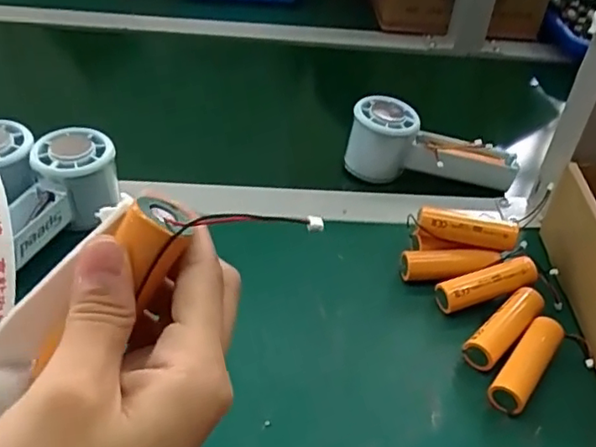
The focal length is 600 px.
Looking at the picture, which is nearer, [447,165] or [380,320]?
[380,320]

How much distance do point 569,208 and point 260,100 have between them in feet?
1.834

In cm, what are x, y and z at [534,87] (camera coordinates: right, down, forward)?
(29.8, -17.2, 75.7)

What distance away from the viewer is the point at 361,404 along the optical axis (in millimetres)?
362

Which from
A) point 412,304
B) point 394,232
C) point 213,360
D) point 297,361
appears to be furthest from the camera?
point 394,232

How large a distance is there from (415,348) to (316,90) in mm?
574

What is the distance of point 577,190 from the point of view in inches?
16.86

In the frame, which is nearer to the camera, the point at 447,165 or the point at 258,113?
the point at 447,165

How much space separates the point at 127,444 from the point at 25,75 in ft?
2.631

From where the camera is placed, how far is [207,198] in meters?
0.502

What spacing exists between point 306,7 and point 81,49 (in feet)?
1.018

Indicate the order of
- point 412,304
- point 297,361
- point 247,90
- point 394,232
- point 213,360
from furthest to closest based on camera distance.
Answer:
1. point 247,90
2. point 394,232
3. point 412,304
4. point 297,361
5. point 213,360

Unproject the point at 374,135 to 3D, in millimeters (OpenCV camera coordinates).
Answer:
(66, -75, 513)

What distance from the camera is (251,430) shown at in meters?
0.346

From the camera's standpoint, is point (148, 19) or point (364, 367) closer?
point (364, 367)

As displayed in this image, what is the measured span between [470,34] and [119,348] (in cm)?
68.1

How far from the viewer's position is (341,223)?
0.491 metres

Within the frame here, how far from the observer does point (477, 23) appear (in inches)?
28.80

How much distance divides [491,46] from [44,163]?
56.3cm

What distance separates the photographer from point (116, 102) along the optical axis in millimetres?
889

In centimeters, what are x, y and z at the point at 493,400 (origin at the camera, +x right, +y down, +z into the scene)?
(11.9, 10.8, 36.4)

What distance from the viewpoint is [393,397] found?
36.6 centimetres

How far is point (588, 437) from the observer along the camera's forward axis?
35.4cm
